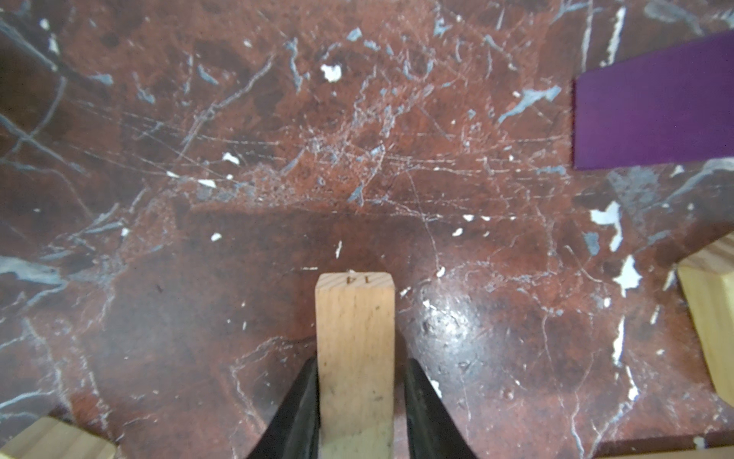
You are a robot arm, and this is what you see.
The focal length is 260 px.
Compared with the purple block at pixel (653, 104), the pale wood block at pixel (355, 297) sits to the left in the photo.
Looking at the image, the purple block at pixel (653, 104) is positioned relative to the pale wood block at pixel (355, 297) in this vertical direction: up.
